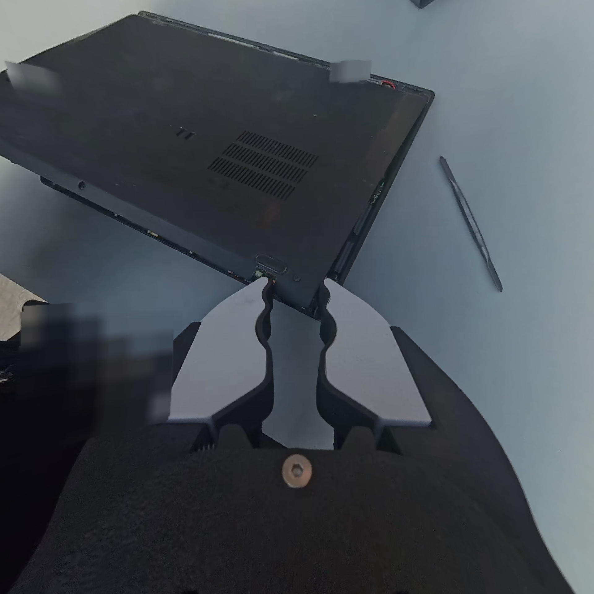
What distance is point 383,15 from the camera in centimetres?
23.2

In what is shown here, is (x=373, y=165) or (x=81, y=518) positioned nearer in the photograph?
(x=81, y=518)

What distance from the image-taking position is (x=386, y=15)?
0.231m

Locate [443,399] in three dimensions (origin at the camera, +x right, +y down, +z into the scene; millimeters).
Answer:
(40, 28, 68)

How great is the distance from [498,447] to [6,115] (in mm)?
322

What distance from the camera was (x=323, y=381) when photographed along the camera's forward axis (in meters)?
0.072

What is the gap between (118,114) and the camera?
0.176 metres

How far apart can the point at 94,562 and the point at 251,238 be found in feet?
0.398

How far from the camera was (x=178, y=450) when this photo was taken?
0.056m

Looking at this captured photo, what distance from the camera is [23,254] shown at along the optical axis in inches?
10.36

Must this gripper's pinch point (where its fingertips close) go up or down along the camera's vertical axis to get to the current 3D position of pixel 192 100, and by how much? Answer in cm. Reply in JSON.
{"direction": "up", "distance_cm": 13.5}

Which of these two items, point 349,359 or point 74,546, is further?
point 349,359

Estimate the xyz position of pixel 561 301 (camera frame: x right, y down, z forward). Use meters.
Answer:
(0.192, 0.003, 0.181)

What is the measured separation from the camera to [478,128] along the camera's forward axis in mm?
206

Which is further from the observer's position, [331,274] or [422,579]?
[331,274]

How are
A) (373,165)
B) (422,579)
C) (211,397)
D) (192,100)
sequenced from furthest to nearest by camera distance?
(192,100) → (373,165) → (211,397) → (422,579)

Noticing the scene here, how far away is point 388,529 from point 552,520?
0.226 m

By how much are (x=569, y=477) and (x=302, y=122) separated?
0.300m

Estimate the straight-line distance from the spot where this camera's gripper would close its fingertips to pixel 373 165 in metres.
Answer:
0.090

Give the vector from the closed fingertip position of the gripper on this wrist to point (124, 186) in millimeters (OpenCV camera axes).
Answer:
(-105, -59, 8)

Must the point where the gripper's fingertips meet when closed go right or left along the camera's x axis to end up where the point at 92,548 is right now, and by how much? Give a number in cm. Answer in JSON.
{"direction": "left", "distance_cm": 3.2}

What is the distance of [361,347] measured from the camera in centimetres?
8.4

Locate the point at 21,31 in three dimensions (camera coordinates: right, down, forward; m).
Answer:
(-0.337, -0.325, 0.304)

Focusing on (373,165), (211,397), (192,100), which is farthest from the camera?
(192,100)

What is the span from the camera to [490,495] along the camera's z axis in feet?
0.164

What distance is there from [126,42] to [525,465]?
454 millimetres

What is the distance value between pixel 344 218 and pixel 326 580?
13.8 cm
